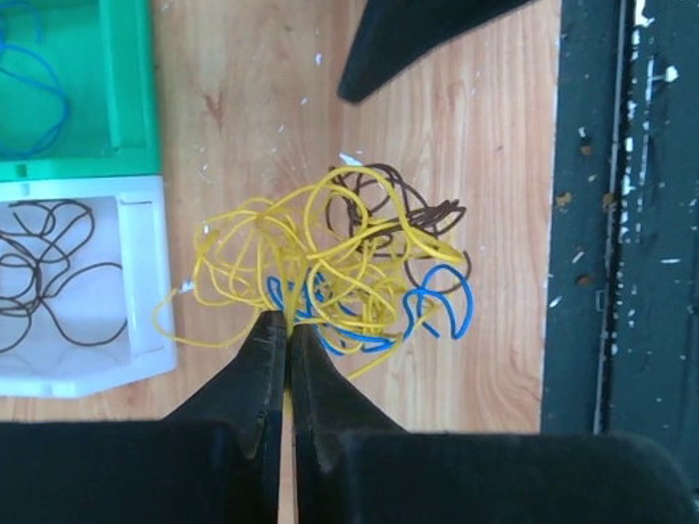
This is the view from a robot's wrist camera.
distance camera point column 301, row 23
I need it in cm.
34.2
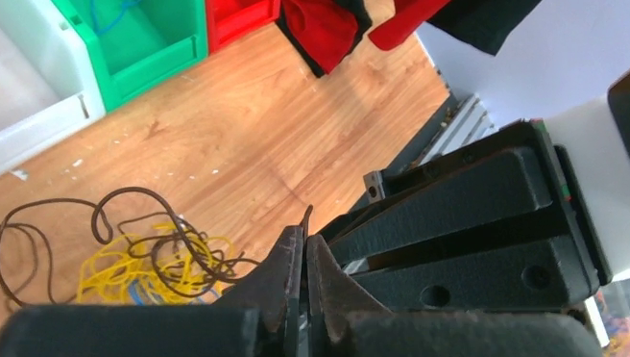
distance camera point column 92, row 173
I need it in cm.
34.7
